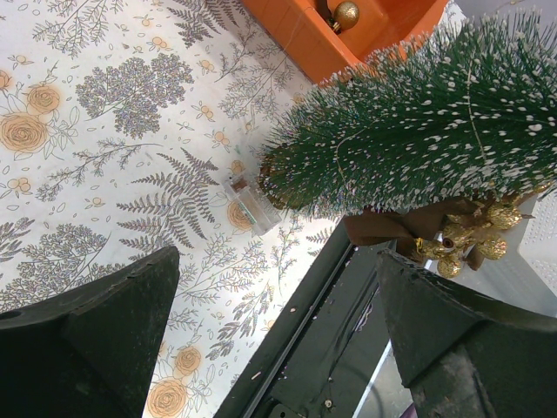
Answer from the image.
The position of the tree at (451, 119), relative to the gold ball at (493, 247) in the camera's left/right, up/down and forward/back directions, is 4.2 centimeters to the left, 5.8 centimeters up and 3.7 centimeters back.
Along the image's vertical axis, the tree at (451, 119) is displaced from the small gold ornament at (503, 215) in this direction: up.
